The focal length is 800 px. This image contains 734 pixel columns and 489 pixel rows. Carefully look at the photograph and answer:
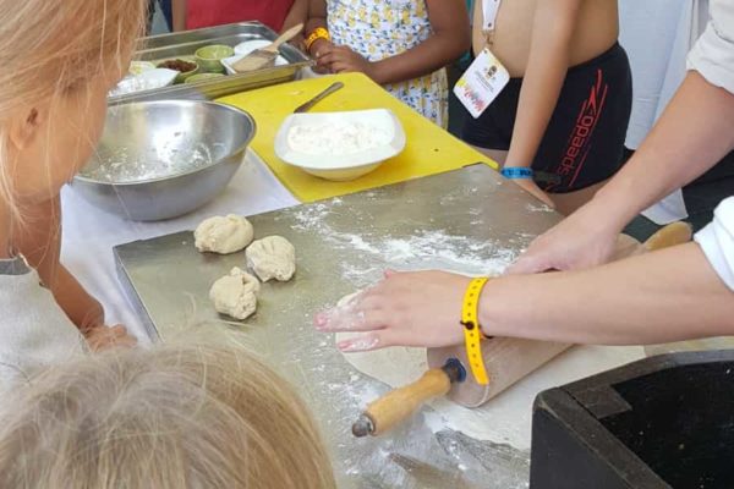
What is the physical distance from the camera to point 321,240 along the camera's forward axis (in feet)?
4.10

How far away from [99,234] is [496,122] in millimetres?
938

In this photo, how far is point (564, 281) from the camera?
0.85m

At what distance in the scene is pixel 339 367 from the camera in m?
1.00

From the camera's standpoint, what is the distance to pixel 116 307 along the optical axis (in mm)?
1177

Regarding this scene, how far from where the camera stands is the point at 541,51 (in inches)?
60.5

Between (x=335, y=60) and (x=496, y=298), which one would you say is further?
(x=335, y=60)

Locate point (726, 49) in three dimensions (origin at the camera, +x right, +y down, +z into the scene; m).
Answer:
(0.47, -0.26, 1.05)

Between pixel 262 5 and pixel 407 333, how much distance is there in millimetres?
1816

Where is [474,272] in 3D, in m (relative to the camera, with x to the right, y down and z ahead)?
(0.16, 0.04, 1.17)

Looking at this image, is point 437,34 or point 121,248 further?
point 437,34

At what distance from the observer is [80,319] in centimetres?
114

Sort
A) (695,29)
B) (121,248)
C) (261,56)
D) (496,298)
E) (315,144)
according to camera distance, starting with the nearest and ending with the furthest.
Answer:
(496,298) < (121,248) < (315,144) < (261,56) < (695,29)

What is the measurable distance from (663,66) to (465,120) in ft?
3.84

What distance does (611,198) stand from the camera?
1.09 m

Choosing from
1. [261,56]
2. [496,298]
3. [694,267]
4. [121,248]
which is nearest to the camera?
[694,267]

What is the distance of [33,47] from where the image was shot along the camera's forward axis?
2.48 ft

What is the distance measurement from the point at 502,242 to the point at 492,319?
35 cm

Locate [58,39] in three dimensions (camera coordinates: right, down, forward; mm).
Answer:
(-298, -198, 768)

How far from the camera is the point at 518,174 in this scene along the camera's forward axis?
4.99ft

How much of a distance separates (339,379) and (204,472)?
1.60 feet

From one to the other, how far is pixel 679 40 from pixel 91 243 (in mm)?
2076

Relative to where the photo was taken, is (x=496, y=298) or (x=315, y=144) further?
(x=315, y=144)
